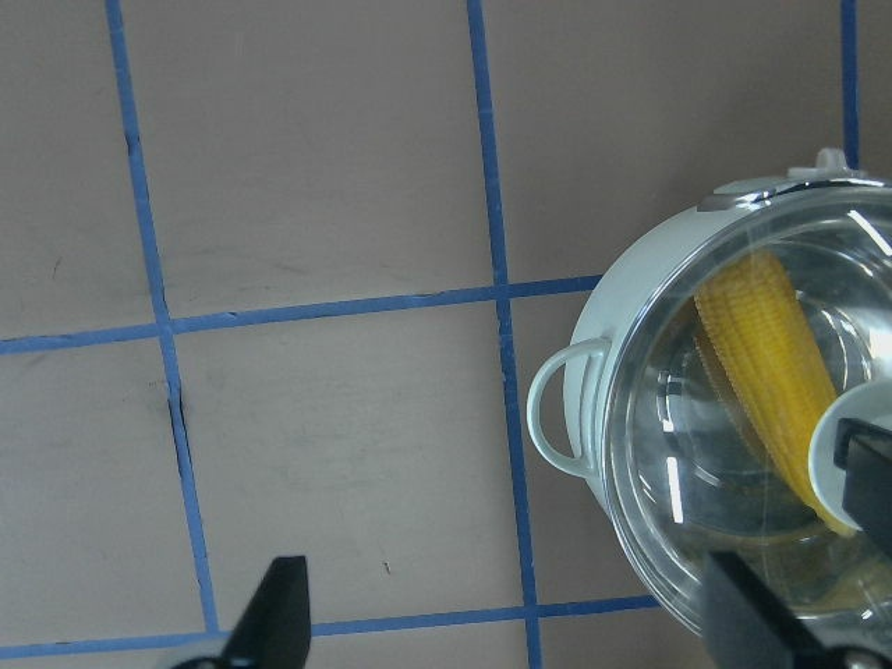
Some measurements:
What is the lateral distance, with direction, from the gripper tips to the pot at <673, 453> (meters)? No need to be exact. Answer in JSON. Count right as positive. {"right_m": 0.13}
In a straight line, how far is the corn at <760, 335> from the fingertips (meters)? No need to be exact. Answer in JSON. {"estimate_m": 0.26}
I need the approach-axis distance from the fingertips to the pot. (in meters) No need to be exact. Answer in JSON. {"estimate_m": 0.25}
